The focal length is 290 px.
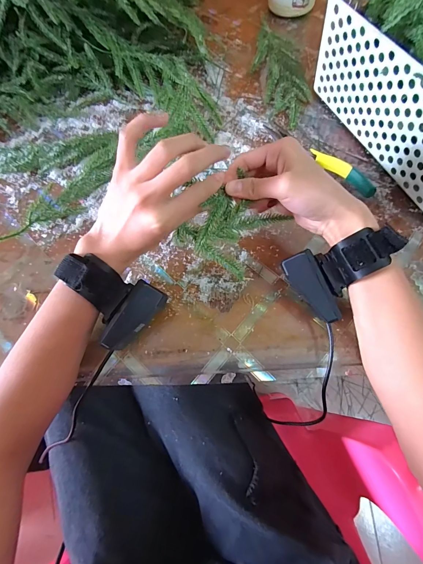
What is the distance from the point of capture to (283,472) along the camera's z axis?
35.6 centimetres

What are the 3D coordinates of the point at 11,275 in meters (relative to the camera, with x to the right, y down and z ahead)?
(-0.227, -0.007, 0.330)

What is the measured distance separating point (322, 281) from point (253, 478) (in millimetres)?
234

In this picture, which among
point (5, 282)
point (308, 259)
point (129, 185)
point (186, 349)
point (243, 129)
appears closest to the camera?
point (129, 185)

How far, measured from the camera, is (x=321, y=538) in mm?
315

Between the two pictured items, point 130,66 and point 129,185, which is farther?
point 130,66

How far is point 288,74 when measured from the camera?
0.418 meters

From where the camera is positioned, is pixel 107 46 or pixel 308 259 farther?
pixel 107 46

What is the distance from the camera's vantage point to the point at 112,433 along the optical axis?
343 mm

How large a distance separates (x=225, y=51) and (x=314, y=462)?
643 millimetres

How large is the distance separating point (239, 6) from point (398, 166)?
422 millimetres

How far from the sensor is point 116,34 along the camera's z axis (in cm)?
41.5

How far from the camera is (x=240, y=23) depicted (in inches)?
18.89

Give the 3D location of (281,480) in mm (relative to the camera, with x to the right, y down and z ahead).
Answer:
(83, 235, 344)

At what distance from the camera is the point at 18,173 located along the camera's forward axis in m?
0.379

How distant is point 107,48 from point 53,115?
0.384ft

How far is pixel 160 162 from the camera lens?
0.683ft

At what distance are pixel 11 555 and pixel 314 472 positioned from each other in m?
0.379

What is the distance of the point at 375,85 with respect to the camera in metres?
0.310

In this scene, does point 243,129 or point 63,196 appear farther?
point 243,129

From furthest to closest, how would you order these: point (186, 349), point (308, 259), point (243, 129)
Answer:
point (243, 129) > point (186, 349) > point (308, 259)

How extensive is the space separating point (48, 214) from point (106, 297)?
0.536 ft

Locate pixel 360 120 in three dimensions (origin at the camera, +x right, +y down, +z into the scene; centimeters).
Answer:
(18.0, -19.5, 34.9)
